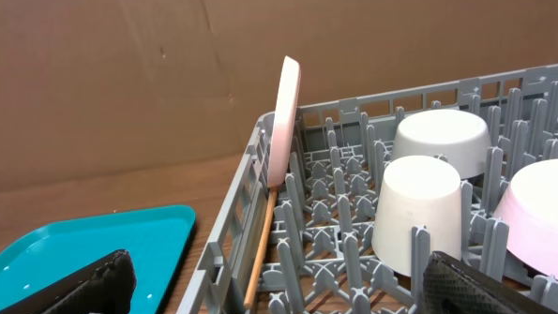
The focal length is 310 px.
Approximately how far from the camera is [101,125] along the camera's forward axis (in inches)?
25.19

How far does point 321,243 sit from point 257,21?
1.293 ft

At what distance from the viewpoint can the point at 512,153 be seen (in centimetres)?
35.6

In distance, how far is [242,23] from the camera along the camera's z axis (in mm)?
531

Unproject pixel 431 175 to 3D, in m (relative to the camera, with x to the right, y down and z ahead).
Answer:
(0.122, 0.015, 0.242)

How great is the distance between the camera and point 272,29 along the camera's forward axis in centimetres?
53.4

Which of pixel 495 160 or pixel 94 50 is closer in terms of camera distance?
pixel 495 160

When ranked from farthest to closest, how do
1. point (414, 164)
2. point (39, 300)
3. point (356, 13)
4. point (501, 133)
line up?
point (356, 13)
point (501, 133)
point (414, 164)
point (39, 300)

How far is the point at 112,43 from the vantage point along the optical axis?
0.559 metres

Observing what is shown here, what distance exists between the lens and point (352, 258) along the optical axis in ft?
0.773

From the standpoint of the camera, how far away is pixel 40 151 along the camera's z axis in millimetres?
681

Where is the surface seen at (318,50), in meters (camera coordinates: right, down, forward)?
(0.071, -0.193, 0.547)

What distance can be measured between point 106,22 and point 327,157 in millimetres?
466

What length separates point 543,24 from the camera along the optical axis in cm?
51.3

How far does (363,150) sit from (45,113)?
2.143 ft

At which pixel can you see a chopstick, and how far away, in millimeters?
[260,250], 316 millimeters

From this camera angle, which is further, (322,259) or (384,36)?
(384,36)

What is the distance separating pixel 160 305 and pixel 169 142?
0.390 m
